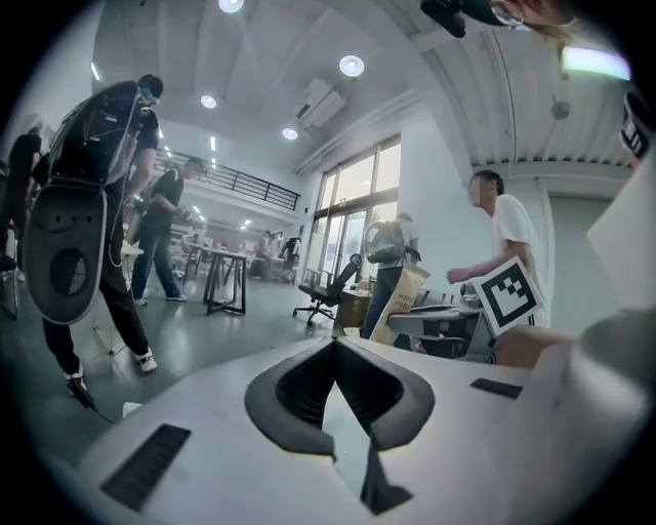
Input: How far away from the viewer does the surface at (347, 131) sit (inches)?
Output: 140.4
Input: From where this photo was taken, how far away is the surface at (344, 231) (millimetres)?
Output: 4228
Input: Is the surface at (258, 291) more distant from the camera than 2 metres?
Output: Yes
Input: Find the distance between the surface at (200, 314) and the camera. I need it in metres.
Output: 1.380
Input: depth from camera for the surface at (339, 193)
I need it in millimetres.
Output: 4753
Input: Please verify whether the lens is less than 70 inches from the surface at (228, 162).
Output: No
